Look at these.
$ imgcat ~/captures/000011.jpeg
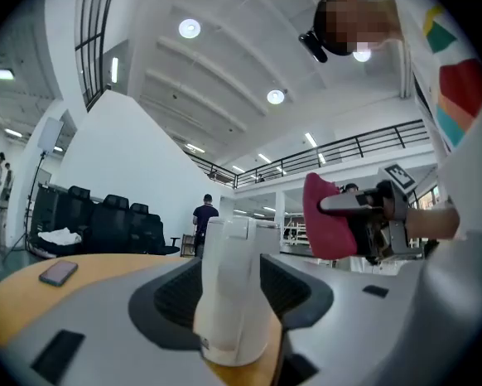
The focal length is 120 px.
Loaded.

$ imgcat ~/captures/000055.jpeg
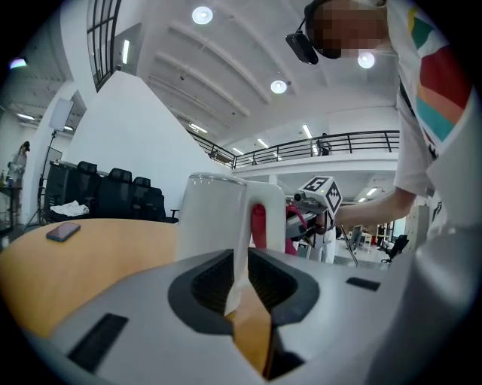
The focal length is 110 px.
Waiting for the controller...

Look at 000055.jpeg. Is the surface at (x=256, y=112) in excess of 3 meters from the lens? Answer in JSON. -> {"result": true}
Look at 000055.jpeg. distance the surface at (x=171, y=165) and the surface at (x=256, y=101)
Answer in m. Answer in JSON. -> {"result_m": 5.58}
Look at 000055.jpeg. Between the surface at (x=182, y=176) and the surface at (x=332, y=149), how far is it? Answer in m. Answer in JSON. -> {"result_m": 5.58}
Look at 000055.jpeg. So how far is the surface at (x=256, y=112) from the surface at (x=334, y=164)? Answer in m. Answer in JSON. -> {"result_m": 5.16}
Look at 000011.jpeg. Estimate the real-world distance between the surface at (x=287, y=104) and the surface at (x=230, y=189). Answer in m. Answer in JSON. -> {"result_m": 5.08}
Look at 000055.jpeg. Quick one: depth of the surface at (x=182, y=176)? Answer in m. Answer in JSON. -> {"result_m": 3.03}
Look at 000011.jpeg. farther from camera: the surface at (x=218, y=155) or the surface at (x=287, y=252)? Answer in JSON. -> {"result": "surface at (x=218, y=155)"}
